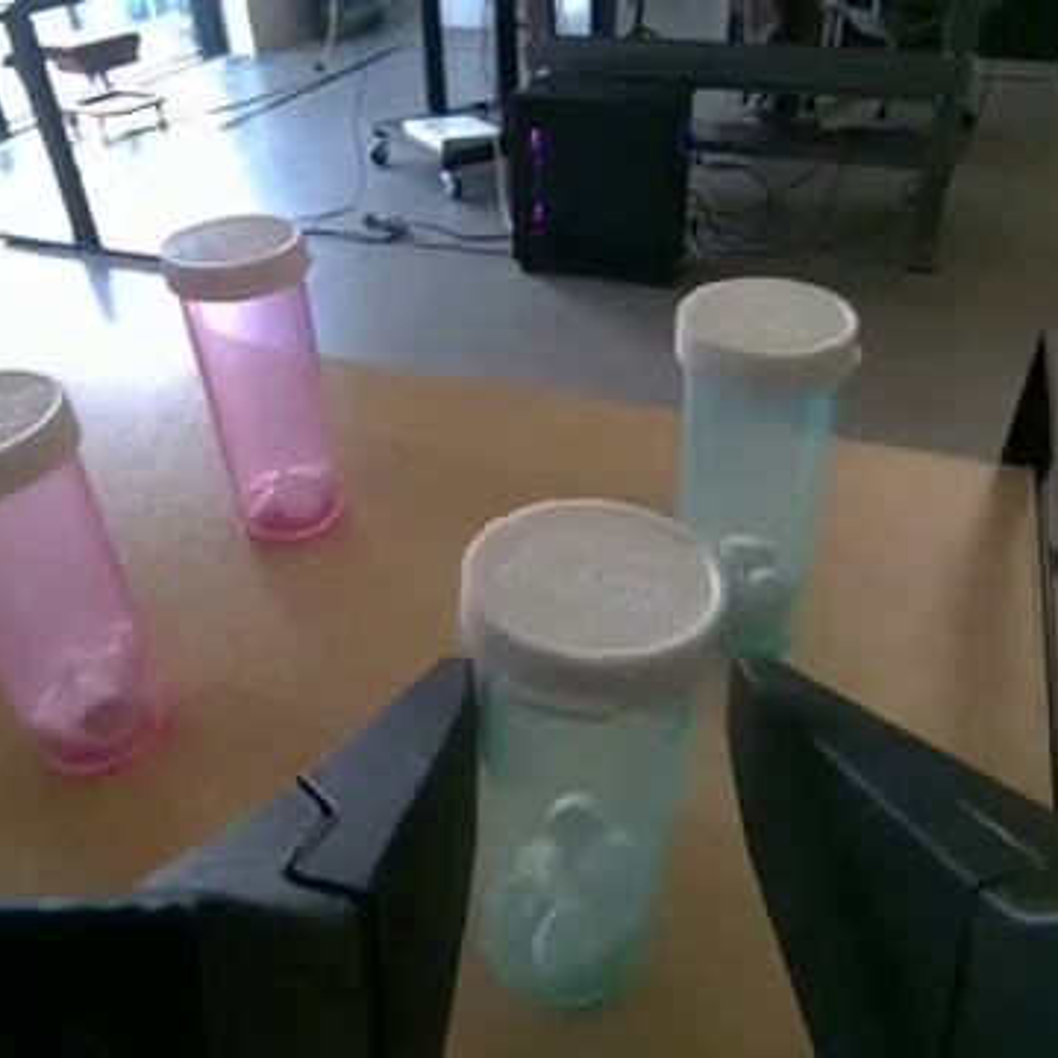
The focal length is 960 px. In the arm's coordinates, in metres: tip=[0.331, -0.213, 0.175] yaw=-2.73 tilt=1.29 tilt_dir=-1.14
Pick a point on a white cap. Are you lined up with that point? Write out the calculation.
White cap: pixel (592, 592)
Going straight down, the gripper lands at: (620, 694)
Gap right in the picture: about -0.002 m
Gap up in the picture: about -0.005 m (measured in the arm's xy plane; from this camera angle, the point appears above the landing spot)
Picture right, in the arm's axes = (cos(yaw), sin(yaw)) = (cos(-2.73), sin(-2.73)) = (-0.916, -0.400)
Picture up, in the arm's axes = (-sin(yaw), cos(yaw)) = (0.400, -0.916)
Move = gap right * picture right + gap up * picture up = -0.002 * (-0.916, -0.400) + (-0.005) * (0.400, -0.916) = (0.000, 0.005) m
Target = tip + move = (0.331, -0.213) + (0.000, 0.005) = (0.331, -0.208) m
Distance to move = sqrt(0.000^2 + 0.005^2) = 0.005 m
Lined up (within 0.02 m)? 0.005 < 0.02, so yes
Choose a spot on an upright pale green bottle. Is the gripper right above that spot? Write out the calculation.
Upright pale green bottle: pixel (583, 780)
Going straight down, the gripper lands at: (620, 694)
Gap right in the picture: about -0.005 m
Gap up in the picture: about -0.013 m
Picture right, in the arm's axes = (cos(yaw), sin(yaw)) = (cos(-2.73), sin(-2.73)) = (-0.916, -0.400)
Picture up, in the arm's axes = (-sin(yaw), cos(yaw)) = (0.400, -0.916)
Move = gap right * picture right + gap up * picture up = -0.005 * (-0.916, -0.400) + (-0.013) * (0.400, -0.916) = (-0.001, 0.014) m
Target = tip + move = (0.331, -0.213) + (-0.001, 0.014) = (0.330, -0.199) m
Distance to move = sqrt((-0.001)^2 + 0.014^2) = 0.014 m
Lined up (within 0.02 m)? 0.014 < 0.02, so yes
